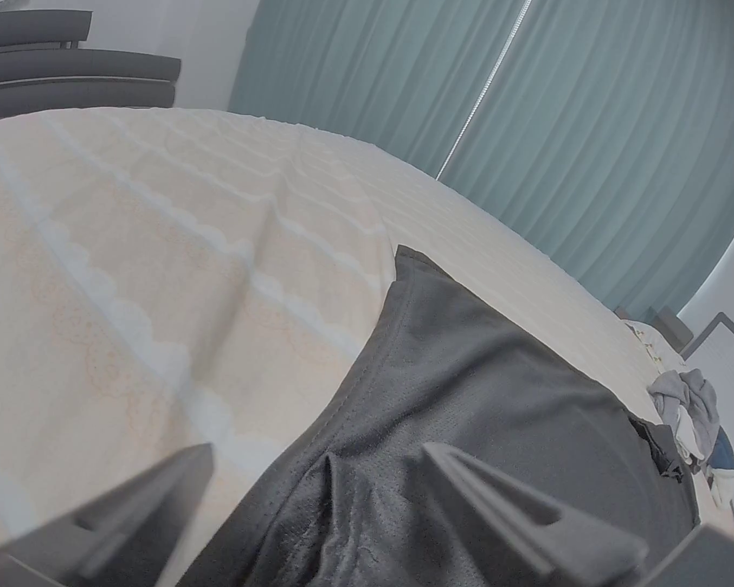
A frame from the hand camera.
point (280, 163) range from camera: 34 centimetres
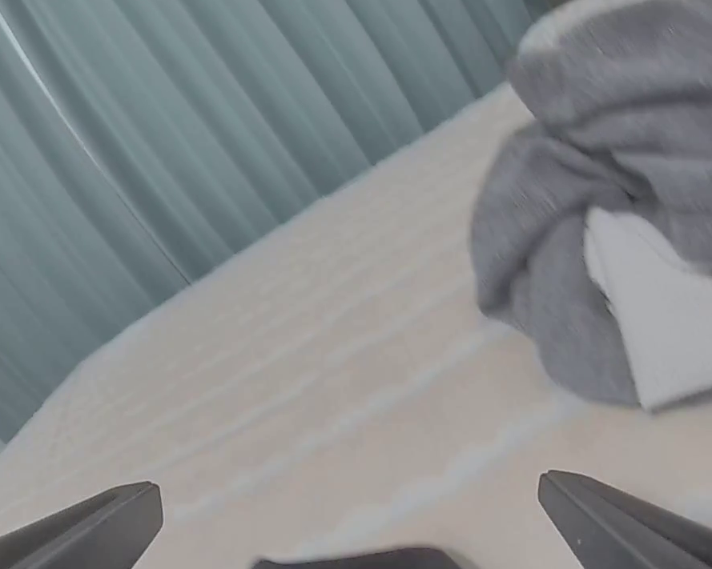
point (554, 448) range from camera: 16 centimetres
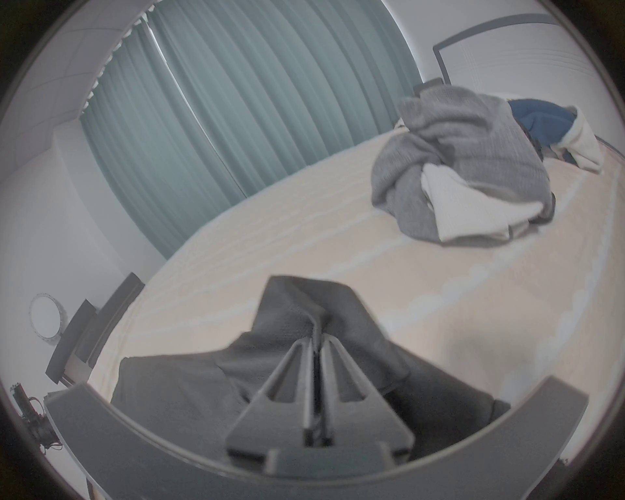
point (237, 311) range from camera: 20 centimetres
